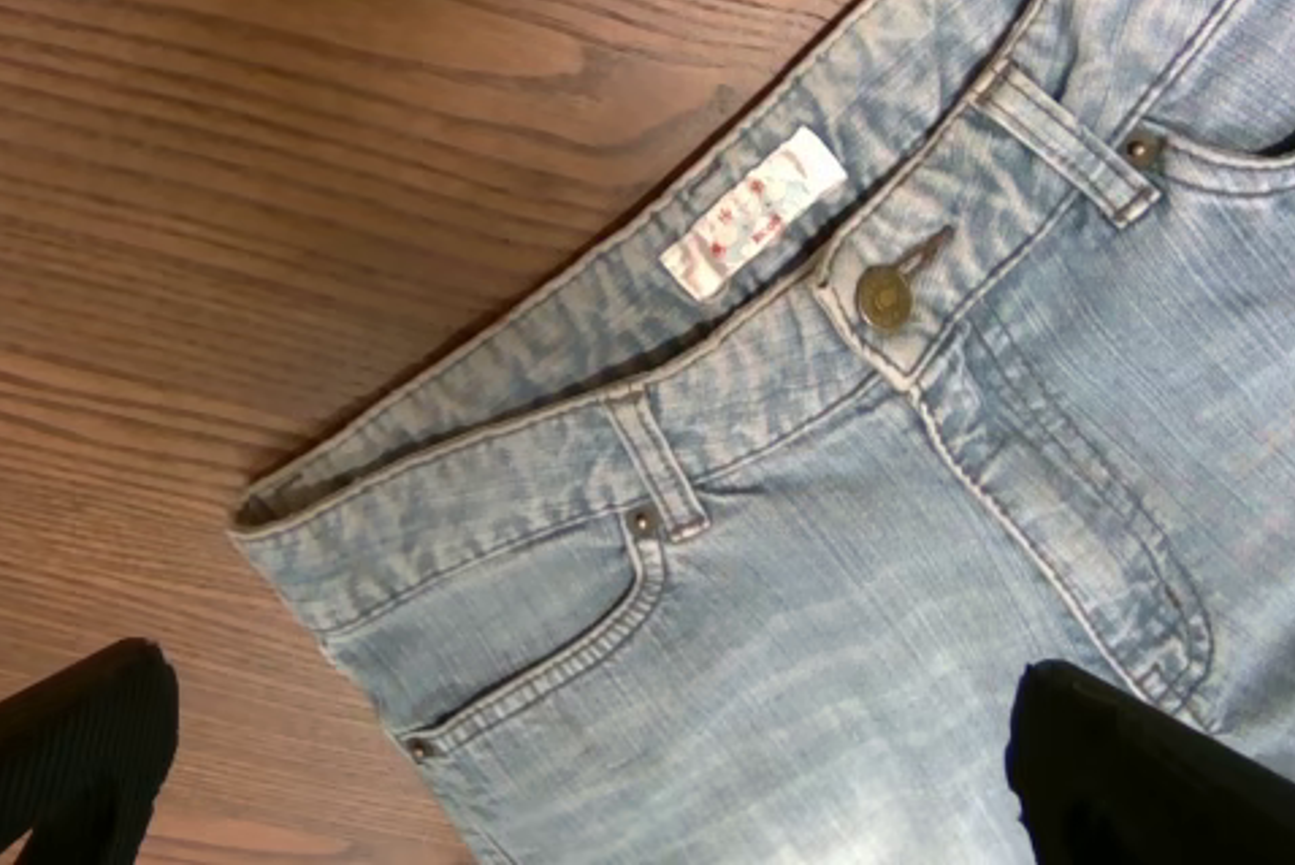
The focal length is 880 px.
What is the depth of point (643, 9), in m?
0.22
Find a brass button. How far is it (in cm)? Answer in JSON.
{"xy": [881, 291], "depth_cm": 24.7}
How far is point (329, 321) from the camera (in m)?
0.25
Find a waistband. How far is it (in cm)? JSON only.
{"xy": [979, 88], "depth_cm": 22.9}
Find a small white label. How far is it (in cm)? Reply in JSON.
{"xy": [797, 174], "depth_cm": 23.5}
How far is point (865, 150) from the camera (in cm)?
23.4
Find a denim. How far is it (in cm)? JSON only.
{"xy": [689, 557], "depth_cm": 27.8}
